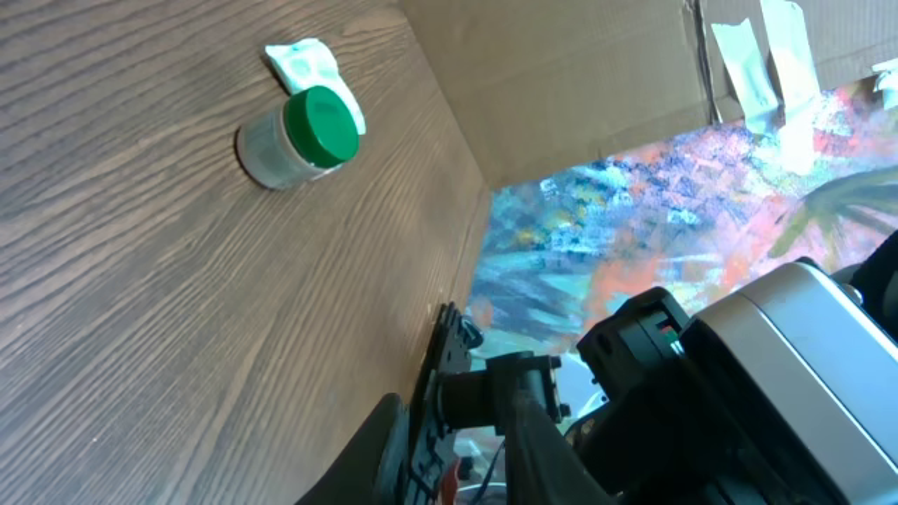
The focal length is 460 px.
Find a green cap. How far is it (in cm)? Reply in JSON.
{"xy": [319, 124], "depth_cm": 36.2}
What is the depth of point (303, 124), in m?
0.355
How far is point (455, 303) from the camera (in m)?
0.652
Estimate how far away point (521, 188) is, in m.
0.951
